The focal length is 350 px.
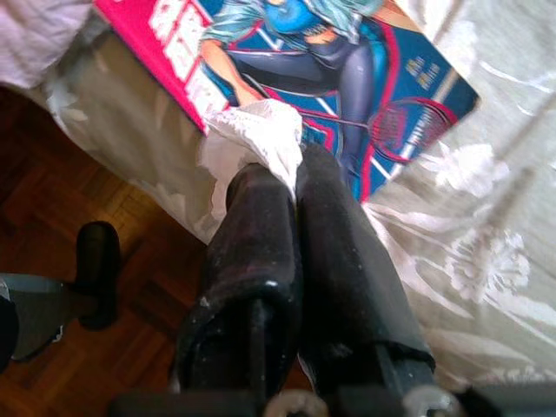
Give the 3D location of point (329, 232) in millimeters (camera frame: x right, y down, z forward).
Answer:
(10, 5, 65)

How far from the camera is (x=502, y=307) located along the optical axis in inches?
10.14

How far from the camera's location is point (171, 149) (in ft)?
0.811

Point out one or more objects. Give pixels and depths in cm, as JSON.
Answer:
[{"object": "pale patterned bed sheet", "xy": [468, 243], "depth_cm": 25.2}, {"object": "magazine", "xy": [347, 62], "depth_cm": 22.3}]

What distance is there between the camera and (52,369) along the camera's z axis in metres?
0.693

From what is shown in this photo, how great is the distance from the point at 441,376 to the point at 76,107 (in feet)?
1.182

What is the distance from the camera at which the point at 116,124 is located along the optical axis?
0.251 metres

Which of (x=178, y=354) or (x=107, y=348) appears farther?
(x=107, y=348)

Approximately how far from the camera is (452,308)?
260 millimetres

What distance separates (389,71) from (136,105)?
170 mm

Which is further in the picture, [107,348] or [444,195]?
[107,348]

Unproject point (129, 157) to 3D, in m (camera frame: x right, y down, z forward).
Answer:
(-0.111, -0.037, 0.263)

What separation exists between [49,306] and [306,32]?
49.3cm

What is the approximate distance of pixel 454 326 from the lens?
264 millimetres

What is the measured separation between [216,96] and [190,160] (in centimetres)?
4.9

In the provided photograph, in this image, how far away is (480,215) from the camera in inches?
9.83

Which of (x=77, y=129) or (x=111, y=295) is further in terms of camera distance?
(x=111, y=295)

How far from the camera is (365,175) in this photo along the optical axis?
0.230 m
